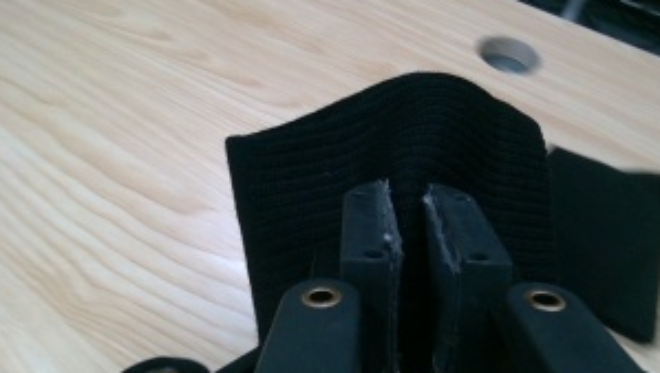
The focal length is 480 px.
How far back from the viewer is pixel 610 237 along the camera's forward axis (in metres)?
0.256

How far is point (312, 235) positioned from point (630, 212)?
23.9cm

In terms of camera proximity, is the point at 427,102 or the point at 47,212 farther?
the point at 47,212

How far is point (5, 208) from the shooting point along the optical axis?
257 millimetres

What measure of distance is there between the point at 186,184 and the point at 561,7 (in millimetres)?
1776

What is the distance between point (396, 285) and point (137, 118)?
266mm

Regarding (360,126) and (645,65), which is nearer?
(360,126)

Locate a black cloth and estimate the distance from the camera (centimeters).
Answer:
[385, 146], 11.8 centimeters

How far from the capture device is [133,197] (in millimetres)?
264

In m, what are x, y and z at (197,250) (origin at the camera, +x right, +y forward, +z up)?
(-0.066, 0.244, -0.032)

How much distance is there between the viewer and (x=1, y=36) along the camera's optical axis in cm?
35.3

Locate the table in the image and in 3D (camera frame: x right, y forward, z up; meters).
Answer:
(65, 109), at (-0.161, 0.307, 0.047)

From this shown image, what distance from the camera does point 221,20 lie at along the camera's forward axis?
37.9cm

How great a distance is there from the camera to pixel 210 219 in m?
0.256

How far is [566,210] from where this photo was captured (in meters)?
0.267

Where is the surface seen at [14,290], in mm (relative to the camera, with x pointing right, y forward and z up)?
(-143, 227, -48)

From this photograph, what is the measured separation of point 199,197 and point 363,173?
16.9 centimetres

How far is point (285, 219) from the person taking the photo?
0.369 ft

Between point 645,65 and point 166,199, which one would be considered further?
point 645,65
